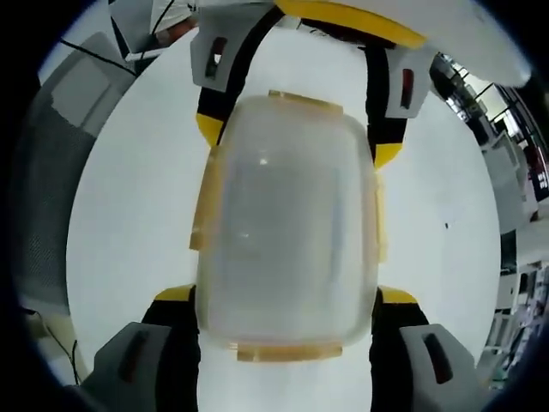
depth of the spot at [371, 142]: 10.5 centimeters
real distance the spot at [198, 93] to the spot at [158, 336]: 26.8 centimeters
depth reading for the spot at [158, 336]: 4.5 centimeters
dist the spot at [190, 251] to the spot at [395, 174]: 26.3 centimeters
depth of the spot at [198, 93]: 19.7 centimeters
